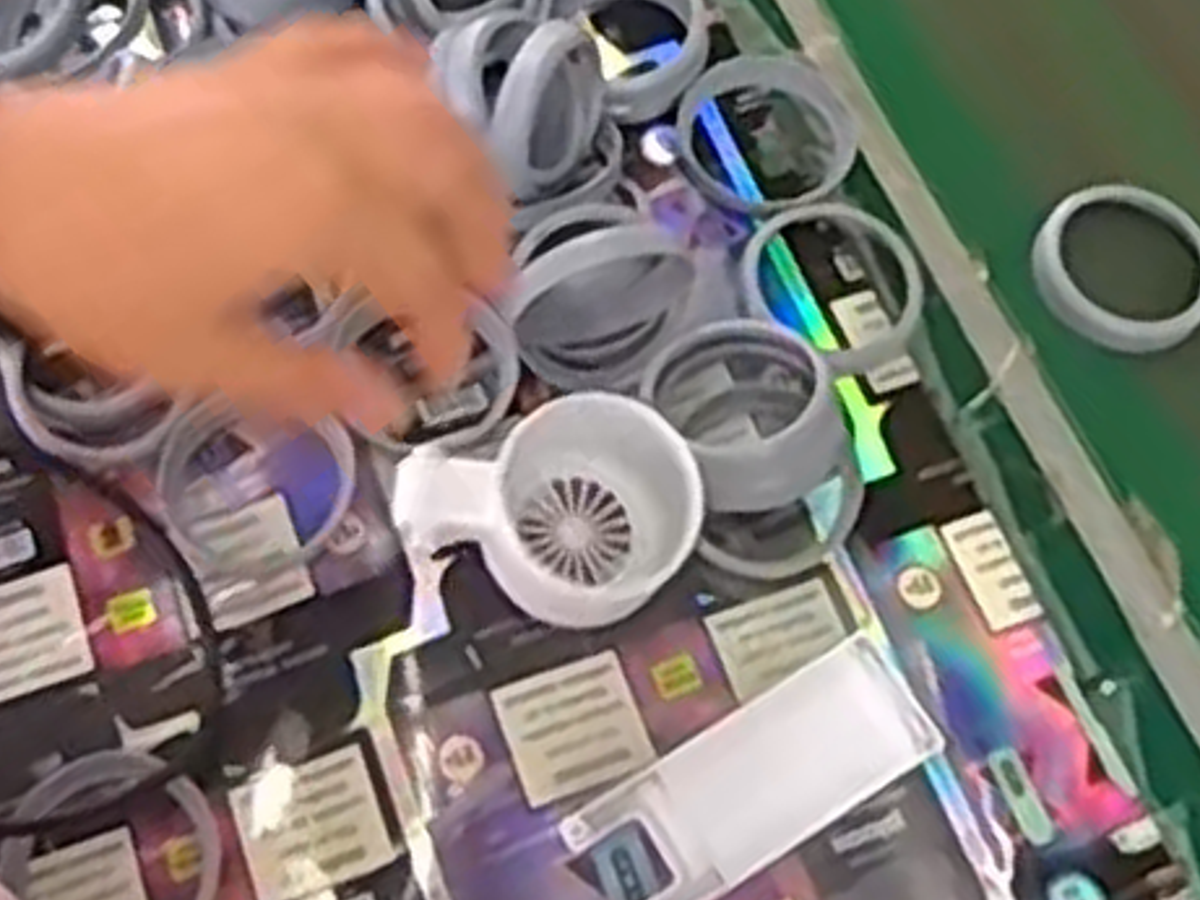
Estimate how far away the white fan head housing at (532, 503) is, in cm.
49.0
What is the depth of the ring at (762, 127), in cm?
56.8
